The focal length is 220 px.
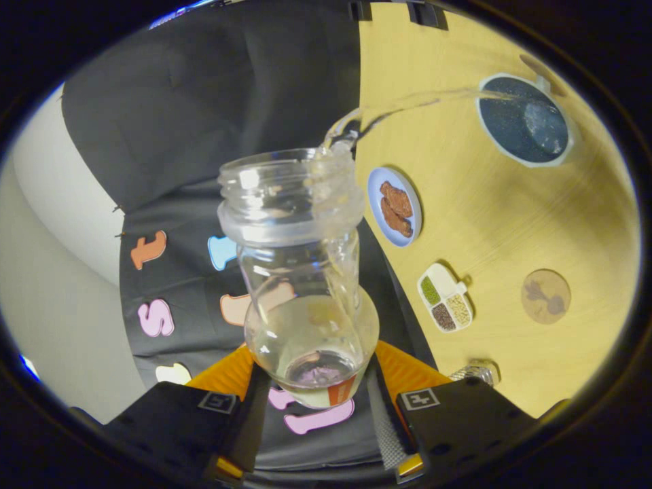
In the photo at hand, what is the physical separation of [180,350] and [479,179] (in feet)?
3.30

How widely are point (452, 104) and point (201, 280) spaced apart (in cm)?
89.5

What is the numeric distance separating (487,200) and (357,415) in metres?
0.80

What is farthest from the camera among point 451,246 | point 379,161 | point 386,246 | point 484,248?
point 386,246

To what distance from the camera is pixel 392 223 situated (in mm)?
490

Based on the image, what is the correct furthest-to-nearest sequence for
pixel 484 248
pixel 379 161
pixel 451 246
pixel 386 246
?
pixel 386 246 > pixel 379 161 > pixel 451 246 > pixel 484 248

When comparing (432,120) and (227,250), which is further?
(227,250)

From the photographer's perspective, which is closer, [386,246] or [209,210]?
[386,246]

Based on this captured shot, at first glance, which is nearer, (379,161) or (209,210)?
(379,161)

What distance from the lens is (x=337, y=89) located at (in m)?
0.60

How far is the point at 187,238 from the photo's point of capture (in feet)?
2.58

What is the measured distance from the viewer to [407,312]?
0.67m

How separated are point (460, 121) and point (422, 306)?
456 mm

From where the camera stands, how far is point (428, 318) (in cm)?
46.8

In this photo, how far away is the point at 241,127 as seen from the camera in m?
0.66

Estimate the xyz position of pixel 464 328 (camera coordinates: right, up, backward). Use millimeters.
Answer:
(270, -182, -340)

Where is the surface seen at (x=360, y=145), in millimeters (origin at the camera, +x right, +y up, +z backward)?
(96, 314, -551)

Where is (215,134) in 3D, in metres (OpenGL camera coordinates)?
(-0.400, 0.469, -0.648)

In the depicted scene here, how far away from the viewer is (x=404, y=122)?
339 millimetres

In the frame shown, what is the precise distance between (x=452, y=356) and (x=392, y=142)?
557mm

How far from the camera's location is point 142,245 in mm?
774

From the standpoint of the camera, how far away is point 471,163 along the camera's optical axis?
24.0cm

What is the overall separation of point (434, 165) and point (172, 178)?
0.96 meters
